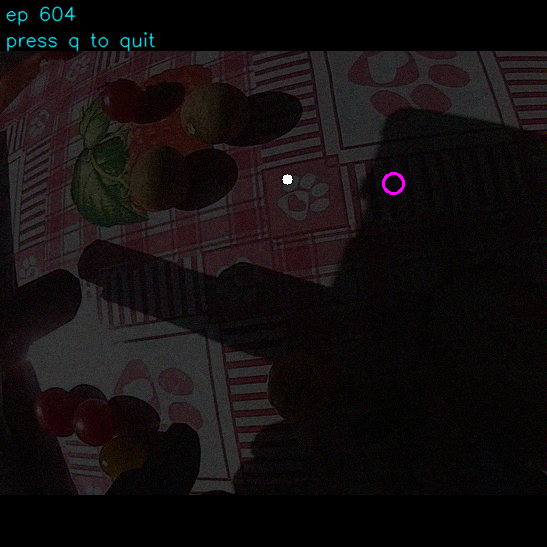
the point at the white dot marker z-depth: 16 cm
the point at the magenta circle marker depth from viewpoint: 14 cm
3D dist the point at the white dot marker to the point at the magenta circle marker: 4 cm
